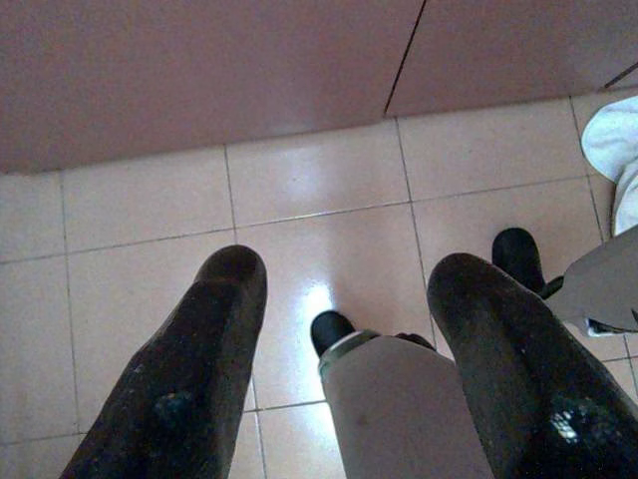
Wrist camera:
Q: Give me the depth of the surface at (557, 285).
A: 48.0 centimetres or so.
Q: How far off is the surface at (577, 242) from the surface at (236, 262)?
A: Just about 71.4 centimetres.
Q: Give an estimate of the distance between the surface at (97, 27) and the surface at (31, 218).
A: Estimated: 45.8 centimetres.
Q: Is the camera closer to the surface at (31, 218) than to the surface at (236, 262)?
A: No.
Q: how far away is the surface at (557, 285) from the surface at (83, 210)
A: About 72.0 centimetres.
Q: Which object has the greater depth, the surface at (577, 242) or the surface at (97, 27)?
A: It would be the surface at (577, 242).
